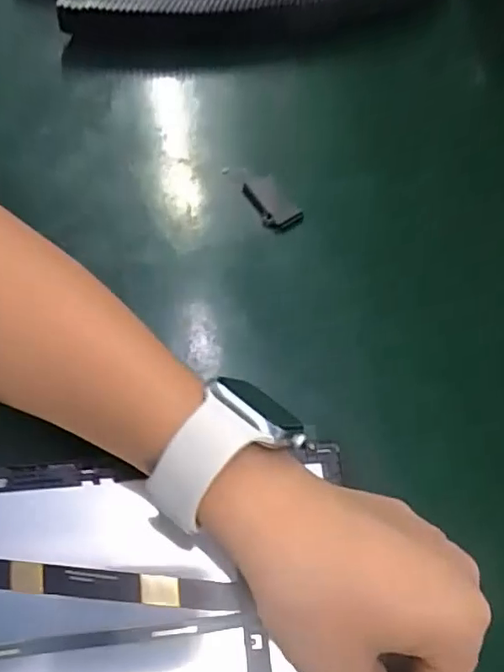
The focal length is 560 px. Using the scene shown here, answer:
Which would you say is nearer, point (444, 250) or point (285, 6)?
point (444, 250)

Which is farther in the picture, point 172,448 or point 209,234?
point 209,234

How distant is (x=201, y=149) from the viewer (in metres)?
0.397

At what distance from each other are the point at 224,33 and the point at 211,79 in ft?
0.090

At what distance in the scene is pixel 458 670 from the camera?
206mm

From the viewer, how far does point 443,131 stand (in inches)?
16.33

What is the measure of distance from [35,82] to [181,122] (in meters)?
0.105

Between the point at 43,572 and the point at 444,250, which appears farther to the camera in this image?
the point at 444,250

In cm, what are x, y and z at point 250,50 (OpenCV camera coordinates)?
(-0.3, -19.0, 43.1)

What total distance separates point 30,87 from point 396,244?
0.268m

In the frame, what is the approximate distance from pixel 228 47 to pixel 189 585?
35.5 cm

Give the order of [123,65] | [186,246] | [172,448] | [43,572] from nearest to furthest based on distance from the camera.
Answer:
[172,448], [43,572], [186,246], [123,65]

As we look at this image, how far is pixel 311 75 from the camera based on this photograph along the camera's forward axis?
443mm

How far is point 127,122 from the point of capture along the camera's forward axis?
0.392m

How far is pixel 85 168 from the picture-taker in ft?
1.230

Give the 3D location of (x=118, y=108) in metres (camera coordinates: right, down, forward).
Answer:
(-0.088, -0.142, 0.396)

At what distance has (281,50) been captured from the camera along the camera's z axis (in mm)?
438

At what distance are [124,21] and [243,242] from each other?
165mm

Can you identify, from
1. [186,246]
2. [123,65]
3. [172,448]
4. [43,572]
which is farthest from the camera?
[123,65]

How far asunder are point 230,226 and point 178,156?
0.059m

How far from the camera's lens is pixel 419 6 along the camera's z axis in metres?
0.445

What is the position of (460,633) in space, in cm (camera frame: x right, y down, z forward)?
(7.9, 11.2, 19.9)

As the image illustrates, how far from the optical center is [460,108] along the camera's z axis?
42.3 centimetres
